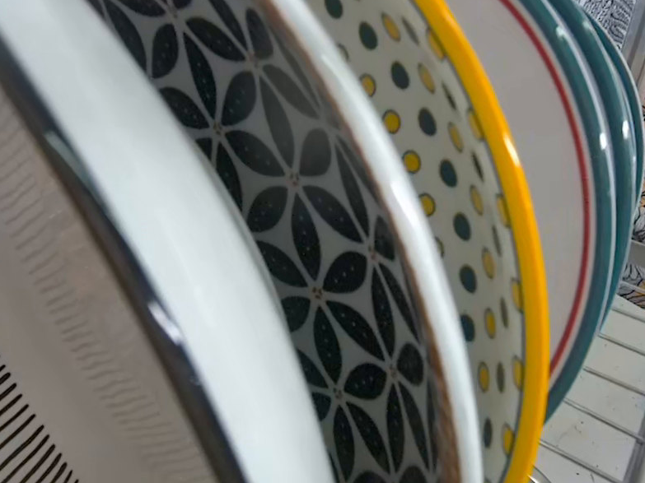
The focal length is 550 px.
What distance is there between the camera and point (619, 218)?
0.507 ft

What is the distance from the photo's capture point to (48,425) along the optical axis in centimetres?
18.8

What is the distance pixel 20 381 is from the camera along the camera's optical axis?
0.189 metres

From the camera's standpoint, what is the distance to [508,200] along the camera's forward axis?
3.68 inches

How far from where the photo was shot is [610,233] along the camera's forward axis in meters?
0.150

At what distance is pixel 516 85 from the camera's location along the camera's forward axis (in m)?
0.155

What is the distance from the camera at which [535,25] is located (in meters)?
0.150

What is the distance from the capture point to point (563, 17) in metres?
0.152

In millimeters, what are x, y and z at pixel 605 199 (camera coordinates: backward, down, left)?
(-150, -11, -77)

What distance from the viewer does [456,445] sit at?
0.275 ft
